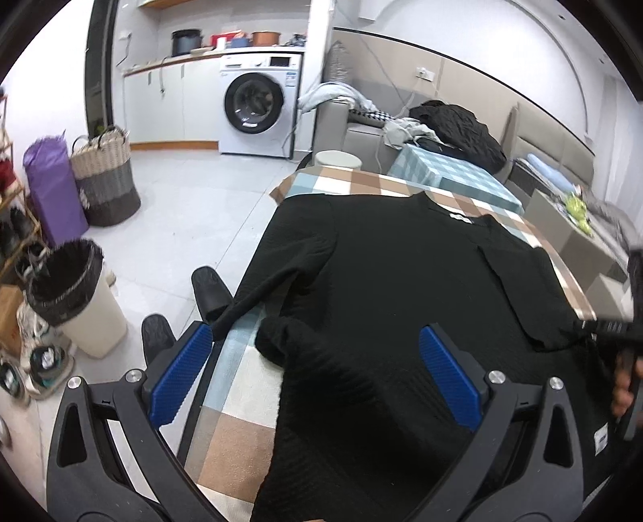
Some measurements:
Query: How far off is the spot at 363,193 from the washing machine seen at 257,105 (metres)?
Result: 1.93 m
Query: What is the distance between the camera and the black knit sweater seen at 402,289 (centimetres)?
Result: 31 cm
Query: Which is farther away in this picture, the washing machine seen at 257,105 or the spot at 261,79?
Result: the washing machine seen at 257,105
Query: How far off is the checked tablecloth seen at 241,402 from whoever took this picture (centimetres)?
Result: 20 cm
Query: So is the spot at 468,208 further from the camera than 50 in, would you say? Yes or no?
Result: no
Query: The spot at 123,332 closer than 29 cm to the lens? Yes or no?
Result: no
